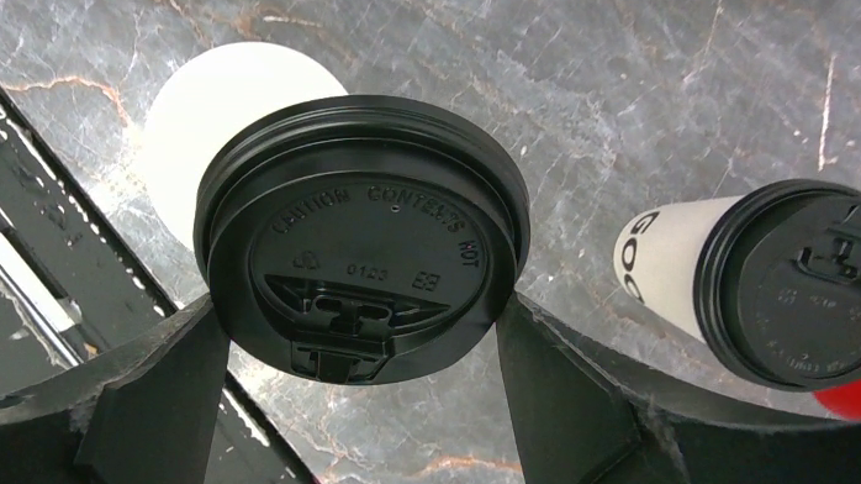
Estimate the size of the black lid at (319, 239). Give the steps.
Real size ≈ 7.9 cm
Endpoints: (195, 239), (528, 239)
Apparent size = 528 - 195 = 333 px
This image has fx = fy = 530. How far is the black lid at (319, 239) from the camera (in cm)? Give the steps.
Distance from the camera = focal length * real size / apparent size = 530 * 7.9 / 333 = 12.6 cm
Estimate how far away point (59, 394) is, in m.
0.08
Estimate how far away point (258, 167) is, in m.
0.11
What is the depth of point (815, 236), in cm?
20.9
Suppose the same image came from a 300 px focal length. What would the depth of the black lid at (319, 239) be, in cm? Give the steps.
Distance from the camera = focal length * real size / apparent size = 300 * 7.9 / 333 = 7.1 cm
